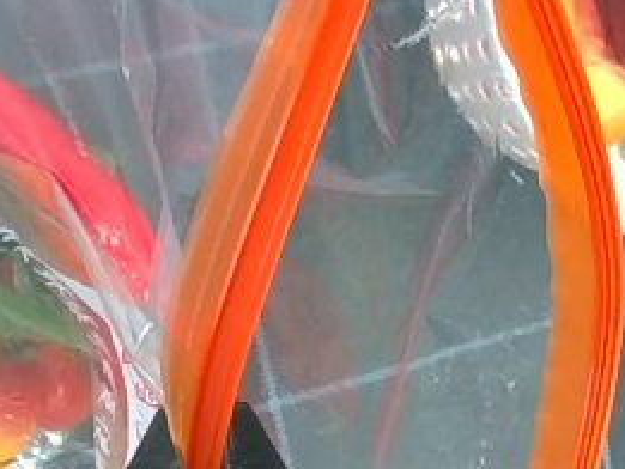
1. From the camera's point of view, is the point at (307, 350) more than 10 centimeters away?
Yes.
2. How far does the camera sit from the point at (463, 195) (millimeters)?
Its depth is about 300 millimeters.
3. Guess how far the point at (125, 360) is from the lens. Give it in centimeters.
It's about 24.1 centimeters away.
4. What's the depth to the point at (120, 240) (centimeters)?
Around 24.4 centimeters.
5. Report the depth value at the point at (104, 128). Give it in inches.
About 10.4 inches.
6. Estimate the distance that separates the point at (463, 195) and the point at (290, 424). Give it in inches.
Looks like 3.5 inches.
